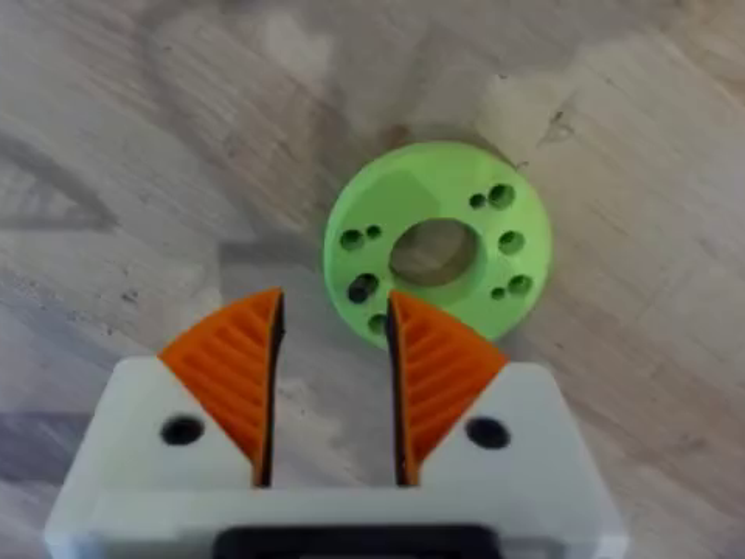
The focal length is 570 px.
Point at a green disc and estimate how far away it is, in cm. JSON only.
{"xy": [441, 179], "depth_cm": 20.5}
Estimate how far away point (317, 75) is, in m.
0.210
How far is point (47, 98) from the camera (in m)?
0.217
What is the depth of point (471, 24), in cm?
20.1
